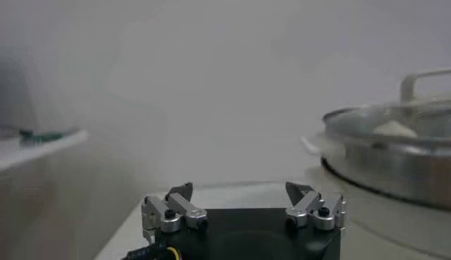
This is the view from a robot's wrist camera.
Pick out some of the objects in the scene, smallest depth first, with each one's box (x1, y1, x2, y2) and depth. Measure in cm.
- silver metal pot: [302, 69, 451, 211], 23.9 cm
- green object: [21, 132, 64, 145], 45.4 cm

